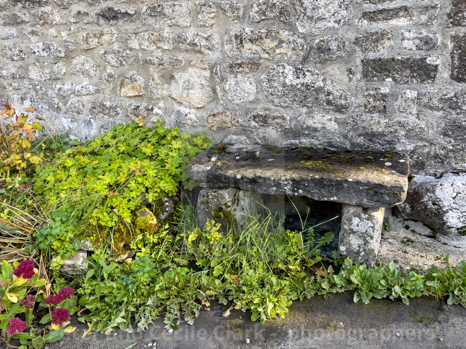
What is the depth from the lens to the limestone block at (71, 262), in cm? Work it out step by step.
Edges: (59, 268), (87, 268)
True size parallel to the image plane ≈ 18.7 cm
Apparent size = 87 − 59 = 28 px
Focal length ≈ 310 px
Depth = focal length × true size ÷ apparent size = 310 × 18.7 ÷ 28 = 207.0 cm
